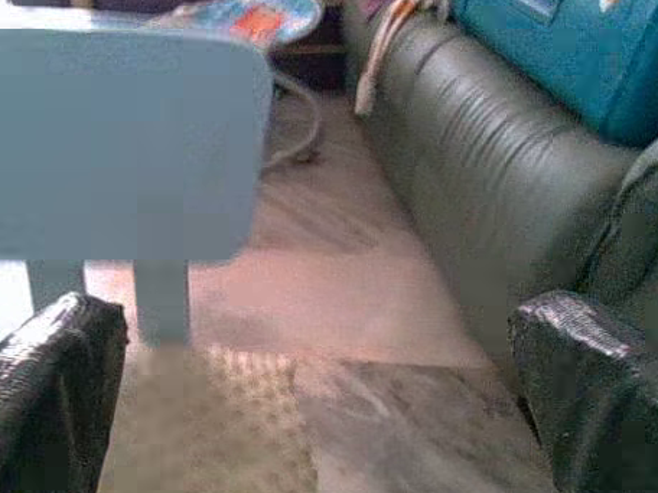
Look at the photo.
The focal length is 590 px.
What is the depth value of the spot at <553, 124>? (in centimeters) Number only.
83.1
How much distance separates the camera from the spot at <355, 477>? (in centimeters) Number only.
86.1
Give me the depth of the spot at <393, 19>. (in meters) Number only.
1.293
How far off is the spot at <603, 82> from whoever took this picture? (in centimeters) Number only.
77.2
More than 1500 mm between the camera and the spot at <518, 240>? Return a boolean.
False
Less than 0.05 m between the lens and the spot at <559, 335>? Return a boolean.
False
